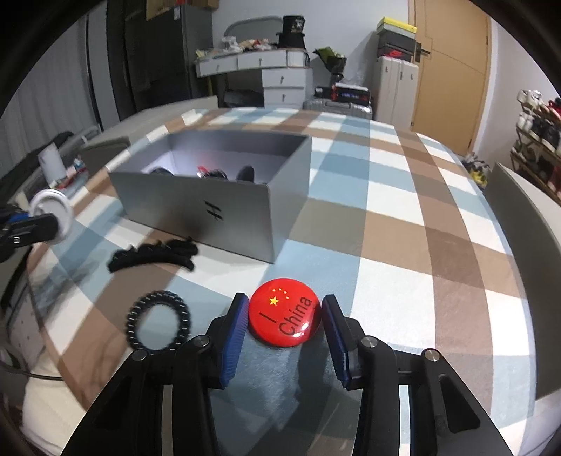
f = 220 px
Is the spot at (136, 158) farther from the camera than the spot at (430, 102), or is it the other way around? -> the spot at (430, 102)
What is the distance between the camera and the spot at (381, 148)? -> Roughly 32.0 centimetres from the viewpoint.
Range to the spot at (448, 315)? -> It's about 11.9 centimetres away.
